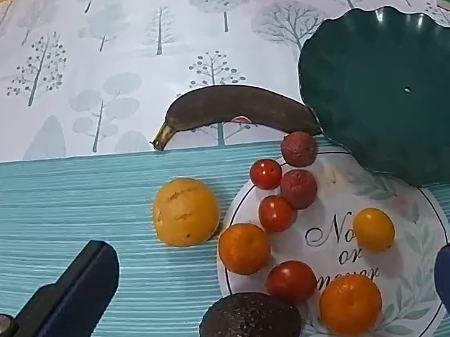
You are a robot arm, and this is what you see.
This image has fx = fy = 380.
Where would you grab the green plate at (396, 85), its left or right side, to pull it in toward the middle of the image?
left
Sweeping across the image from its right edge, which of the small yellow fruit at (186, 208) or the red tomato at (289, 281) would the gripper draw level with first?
the red tomato
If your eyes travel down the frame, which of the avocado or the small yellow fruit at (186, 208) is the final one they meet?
the avocado
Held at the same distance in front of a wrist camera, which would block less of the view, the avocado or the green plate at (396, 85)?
the avocado
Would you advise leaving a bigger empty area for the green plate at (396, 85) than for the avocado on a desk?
yes
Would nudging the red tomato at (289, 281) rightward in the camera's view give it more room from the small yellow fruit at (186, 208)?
yes
